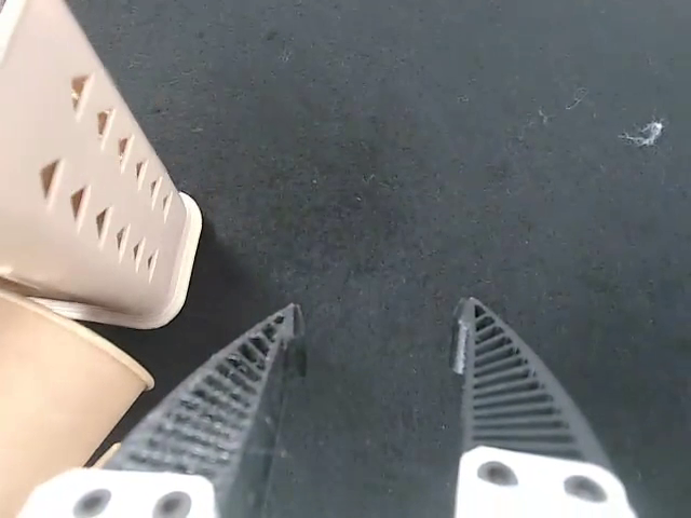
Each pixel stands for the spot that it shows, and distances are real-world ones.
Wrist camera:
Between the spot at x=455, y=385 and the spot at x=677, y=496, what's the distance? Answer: 9.6 cm.
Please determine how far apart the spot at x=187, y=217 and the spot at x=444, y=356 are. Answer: 13.7 cm.
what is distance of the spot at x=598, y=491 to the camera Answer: 7.5 cm.
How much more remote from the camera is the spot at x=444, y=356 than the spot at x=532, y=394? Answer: 12.9 cm.
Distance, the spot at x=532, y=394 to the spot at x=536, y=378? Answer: 0.4 cm.
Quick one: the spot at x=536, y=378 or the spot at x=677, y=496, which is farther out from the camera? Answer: The spot at x=677, y=496.
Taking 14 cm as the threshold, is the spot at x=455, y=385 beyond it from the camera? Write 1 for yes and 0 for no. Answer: 1
